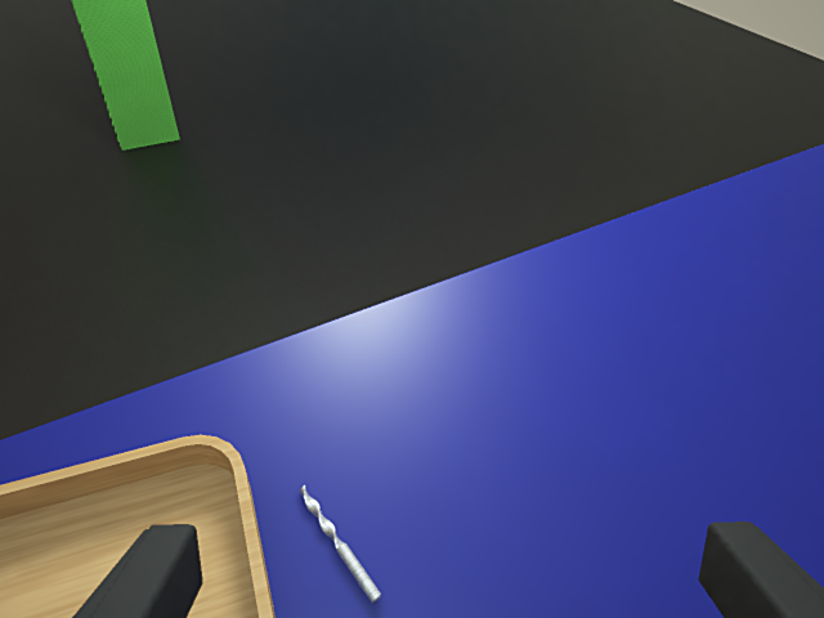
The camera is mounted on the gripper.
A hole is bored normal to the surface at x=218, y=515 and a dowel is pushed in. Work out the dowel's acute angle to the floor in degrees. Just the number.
90
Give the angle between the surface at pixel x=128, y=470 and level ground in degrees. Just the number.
90
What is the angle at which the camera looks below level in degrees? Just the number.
45
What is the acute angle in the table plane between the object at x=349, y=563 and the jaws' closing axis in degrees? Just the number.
52
